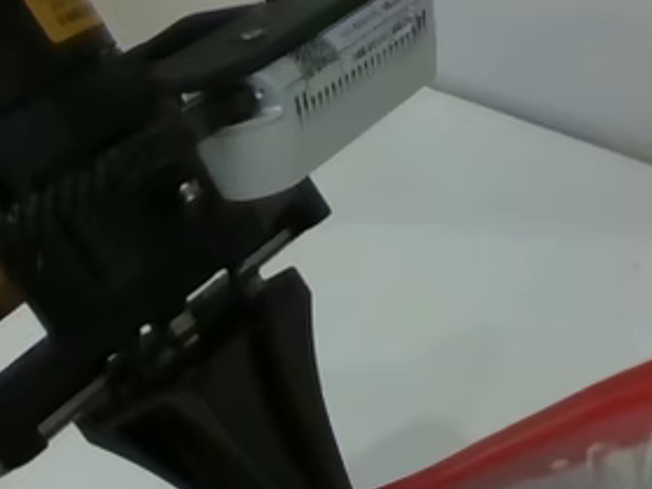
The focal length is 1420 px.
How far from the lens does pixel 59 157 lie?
278 millimetres

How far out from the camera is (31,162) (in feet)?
0.910

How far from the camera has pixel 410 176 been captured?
71.3 cm

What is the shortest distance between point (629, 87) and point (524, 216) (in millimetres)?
70

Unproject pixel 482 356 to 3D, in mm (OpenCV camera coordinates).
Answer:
(63, 45, 575)

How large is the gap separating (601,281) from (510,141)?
0.135 metres

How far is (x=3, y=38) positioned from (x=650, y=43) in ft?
1.198

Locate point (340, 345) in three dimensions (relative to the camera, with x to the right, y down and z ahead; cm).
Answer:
(0.6, 4.5, 63.1)

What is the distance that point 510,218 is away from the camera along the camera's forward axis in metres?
0.641

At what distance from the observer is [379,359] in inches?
23.98

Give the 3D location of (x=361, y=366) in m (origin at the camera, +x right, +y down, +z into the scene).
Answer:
(0.015, 0.052, 0.612)

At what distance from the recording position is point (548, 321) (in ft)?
1.875

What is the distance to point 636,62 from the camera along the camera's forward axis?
603 mm

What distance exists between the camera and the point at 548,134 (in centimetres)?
67.8

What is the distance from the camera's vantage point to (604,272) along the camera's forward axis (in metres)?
0.578
